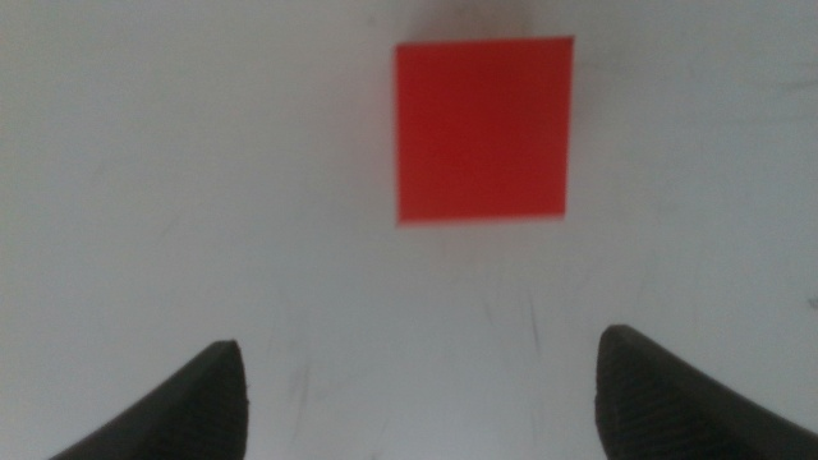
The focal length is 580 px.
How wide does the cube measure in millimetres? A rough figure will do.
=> 50 millimeters
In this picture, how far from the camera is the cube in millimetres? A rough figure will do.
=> 165 millimeters
